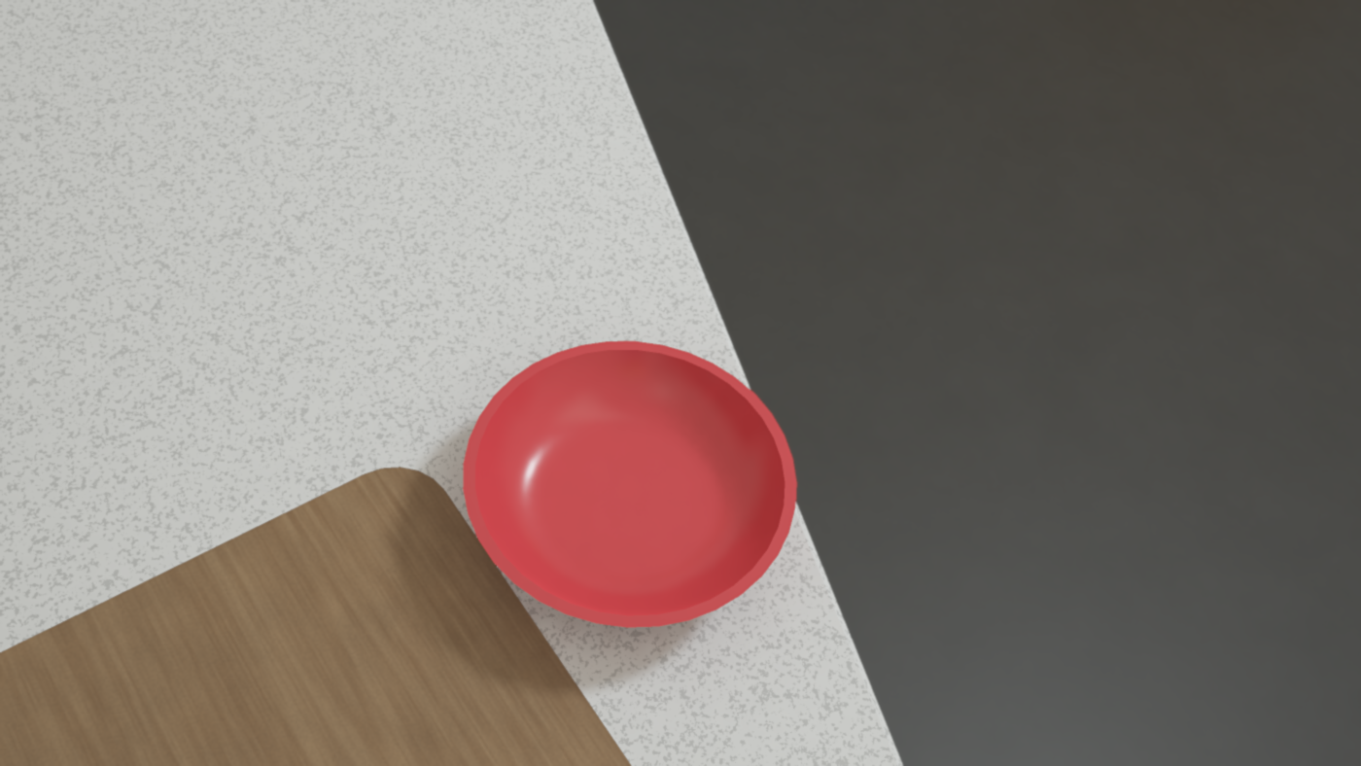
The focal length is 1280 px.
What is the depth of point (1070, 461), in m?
1.175
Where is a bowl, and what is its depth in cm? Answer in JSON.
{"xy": [629, 483], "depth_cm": 33.9}
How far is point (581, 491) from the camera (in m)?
0.336
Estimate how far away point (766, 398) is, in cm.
117.9
